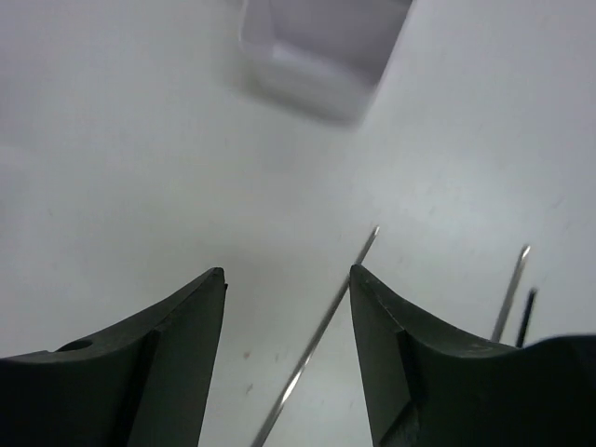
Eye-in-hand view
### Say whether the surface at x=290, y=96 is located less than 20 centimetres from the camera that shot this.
no

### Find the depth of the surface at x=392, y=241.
about 28.9 centimetres

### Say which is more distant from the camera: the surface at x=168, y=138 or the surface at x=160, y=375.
the surface at x=168, y=138

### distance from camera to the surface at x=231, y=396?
about 30.1 centimetres

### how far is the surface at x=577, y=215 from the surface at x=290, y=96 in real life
about 24.0 centimetres

